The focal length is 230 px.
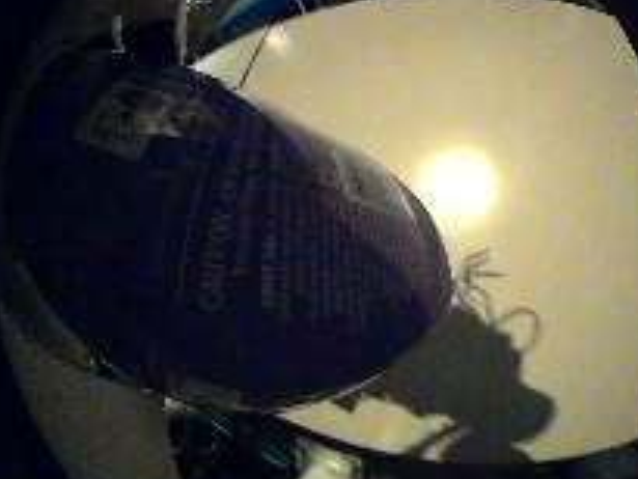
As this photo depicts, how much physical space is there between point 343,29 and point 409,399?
0.66 meters

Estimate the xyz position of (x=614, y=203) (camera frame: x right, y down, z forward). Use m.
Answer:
(0.346, -0.043, 0.123)

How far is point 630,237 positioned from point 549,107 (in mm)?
216

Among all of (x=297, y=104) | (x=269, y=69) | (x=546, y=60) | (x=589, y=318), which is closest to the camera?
(x=589, y=318)

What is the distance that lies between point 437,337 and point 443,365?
0.122 ft

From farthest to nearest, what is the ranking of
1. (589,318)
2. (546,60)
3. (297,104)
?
(297,104) → (546,60) → (589,318)

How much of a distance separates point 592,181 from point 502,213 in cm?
13.9

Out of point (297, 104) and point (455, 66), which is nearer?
point (455, 66)

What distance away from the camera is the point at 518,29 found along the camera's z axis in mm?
199

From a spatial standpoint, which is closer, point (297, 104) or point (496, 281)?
point (496, 281)

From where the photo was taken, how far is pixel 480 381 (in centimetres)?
20.3

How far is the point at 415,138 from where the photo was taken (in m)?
0.28

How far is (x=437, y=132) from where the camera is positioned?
0.26 m

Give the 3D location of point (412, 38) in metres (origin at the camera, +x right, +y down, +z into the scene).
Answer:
(0.125, -0.351, 0.300)

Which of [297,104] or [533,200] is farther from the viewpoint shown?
[297,104]

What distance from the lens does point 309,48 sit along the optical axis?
16.46 inches

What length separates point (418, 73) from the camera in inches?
11.22

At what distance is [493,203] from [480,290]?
0.350 feet

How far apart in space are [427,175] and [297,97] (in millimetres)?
289

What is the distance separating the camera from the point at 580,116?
15.0 cm

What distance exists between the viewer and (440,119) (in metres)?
0.26

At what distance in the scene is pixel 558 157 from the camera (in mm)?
171

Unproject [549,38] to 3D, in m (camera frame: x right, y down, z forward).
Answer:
(0.336, -0.353, 0.168)
